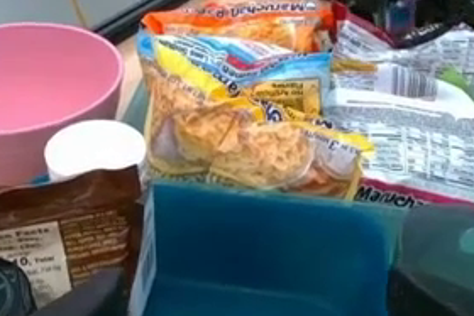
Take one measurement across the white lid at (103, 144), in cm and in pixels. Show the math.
Real span ≈ 4.4 cm
Endpoints: (44, 156), (142, 137)
Apparent span = √((142 - 44)² + (156 - 137)²) = 100 px
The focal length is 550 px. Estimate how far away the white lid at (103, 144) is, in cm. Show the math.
Distance = focal length × real span / apparent span = 550 × 4.4 / 100 = 24.2 cm
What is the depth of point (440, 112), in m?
0.350
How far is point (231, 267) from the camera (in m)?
0.314
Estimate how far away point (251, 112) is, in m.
0.292
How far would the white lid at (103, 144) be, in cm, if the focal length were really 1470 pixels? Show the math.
Distance = focal length × real span / apparent span = 1470 × 4.4 / 100 = 64.7 cm
